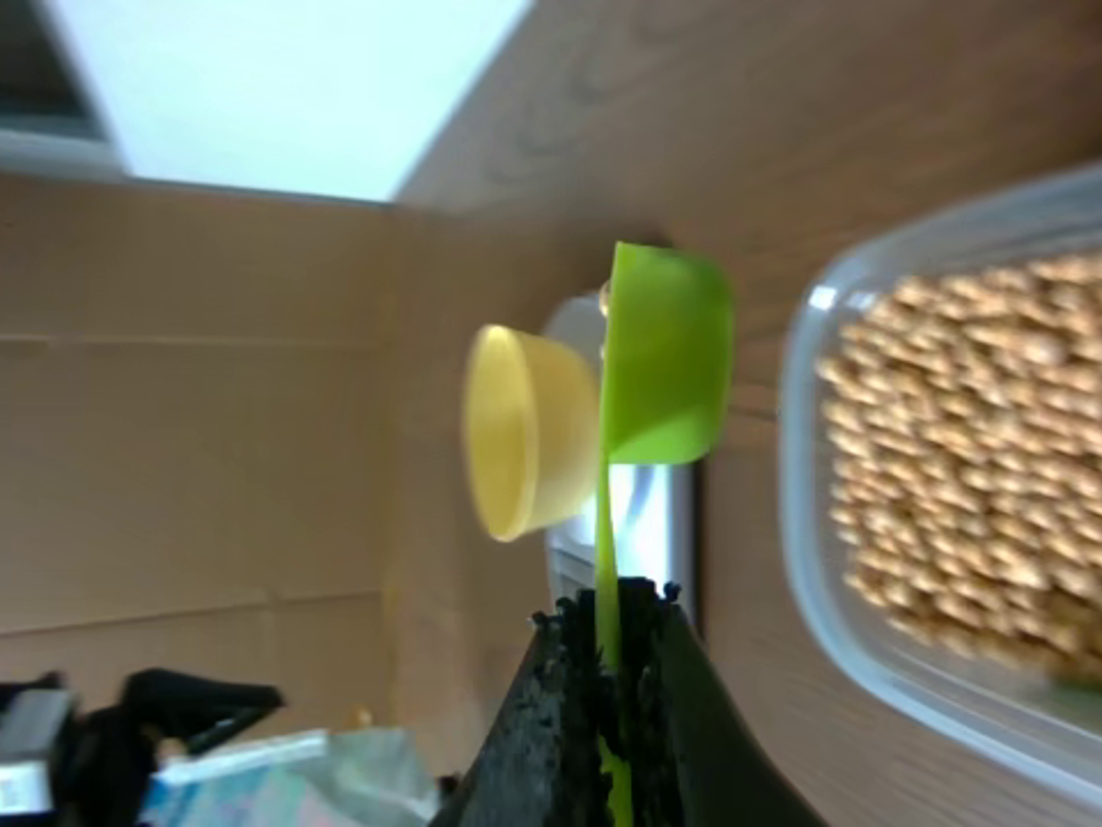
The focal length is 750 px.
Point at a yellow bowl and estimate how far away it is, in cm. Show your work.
Pixel: (531, 410)
Endpoints: (531, 336), (531, 529)
Size in the image = 529 - 336 = 193 px
Physical size: about 10.0 cm
Depth = focal length * physical size / size in the image = 750 * 10.0 / 193 = 38.9 cm
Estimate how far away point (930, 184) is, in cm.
25.6
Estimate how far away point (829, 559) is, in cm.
20.6
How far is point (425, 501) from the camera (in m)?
0.943
